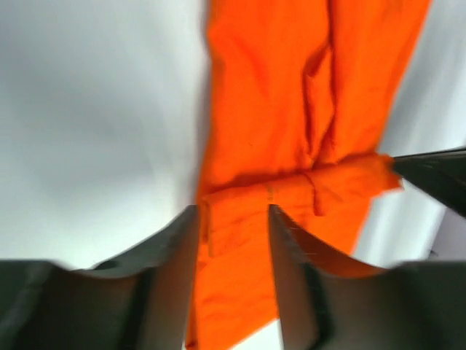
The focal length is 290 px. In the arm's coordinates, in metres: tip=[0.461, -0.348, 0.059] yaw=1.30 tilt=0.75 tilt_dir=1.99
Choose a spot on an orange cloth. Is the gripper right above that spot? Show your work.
Orange cloth: pixel (308, 72)
Where the gripper would land: (191, 181)
Error right in the picture ≈ 0.087 m
Error up in the picture ≈ 0.061 m
Picture right, in the arm's axes = (cos(yaw), sin(yaw)) = (cos(1.30), sin(1.30)) = (0.267, 0.964)
Picture up, in the arm's axes = (-sin(yaw), cos(yaw)) = (-0.964, 0.267)
Move = error right * picture right + error up * picture up = 0.087 * (0.267, 0.964) + 0.061 * (-0.964, 0.267) = (-0.036, 0.100) m
New position = tip + move = (0.461, -0.348) + (-0.036, 0.100) = (0.425, -0.248) m
Length of the move = sqrt((-0.036)^2 + 0.100^2) = 0.106 m
Lined up (within 0.02 m)? 0.106 >= 0.02, so no
